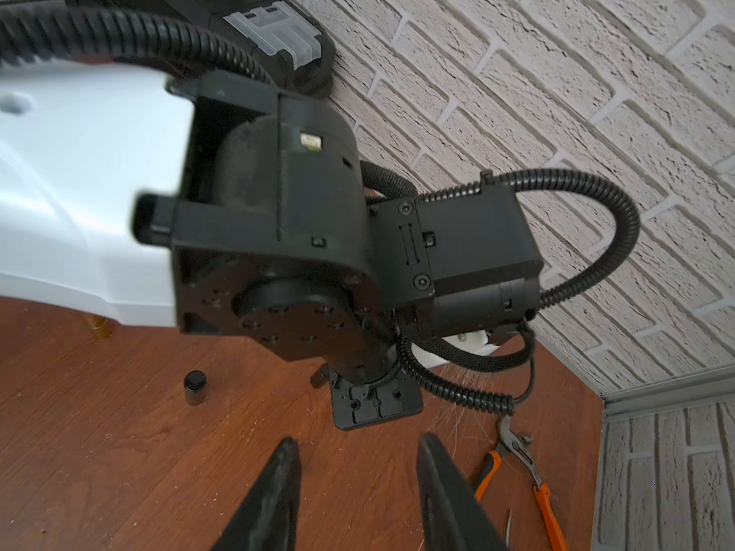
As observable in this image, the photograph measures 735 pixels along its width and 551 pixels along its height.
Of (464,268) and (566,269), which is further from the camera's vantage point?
(566,269)

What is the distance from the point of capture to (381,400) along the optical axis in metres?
0.223

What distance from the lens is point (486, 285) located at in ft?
0.414

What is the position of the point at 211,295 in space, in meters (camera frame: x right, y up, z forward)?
(-0.040, -0.005, 0.086)

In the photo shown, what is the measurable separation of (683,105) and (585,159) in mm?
109

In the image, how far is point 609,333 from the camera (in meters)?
0.606

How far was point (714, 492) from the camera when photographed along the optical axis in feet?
1.424

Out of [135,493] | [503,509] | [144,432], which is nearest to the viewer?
[135,493]

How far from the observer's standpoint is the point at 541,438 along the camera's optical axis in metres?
0.555

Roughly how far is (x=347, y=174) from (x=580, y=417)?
2.280 ft

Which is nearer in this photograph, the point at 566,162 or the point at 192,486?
the point at 192,486

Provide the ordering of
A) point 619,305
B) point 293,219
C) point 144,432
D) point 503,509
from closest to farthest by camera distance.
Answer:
point 293,219 < point 144,432 < point 503,509 < point 619,305

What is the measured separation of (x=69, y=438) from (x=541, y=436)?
634 millimetres

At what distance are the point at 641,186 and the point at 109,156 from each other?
0.587 m

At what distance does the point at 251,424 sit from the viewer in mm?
399

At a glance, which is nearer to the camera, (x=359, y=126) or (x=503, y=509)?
(x=503, y=509)

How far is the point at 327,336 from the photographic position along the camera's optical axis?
0.363ft

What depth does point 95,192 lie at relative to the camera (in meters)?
0.071

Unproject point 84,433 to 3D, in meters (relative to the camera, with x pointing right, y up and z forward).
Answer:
(-0.284, -0.148, 0.335)

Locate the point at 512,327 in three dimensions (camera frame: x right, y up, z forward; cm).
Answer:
(6.2, -2.0, 14.2)

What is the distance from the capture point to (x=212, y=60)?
96 millimetres

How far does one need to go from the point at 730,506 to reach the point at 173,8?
0.909 metres

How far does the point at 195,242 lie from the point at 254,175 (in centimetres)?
2.4
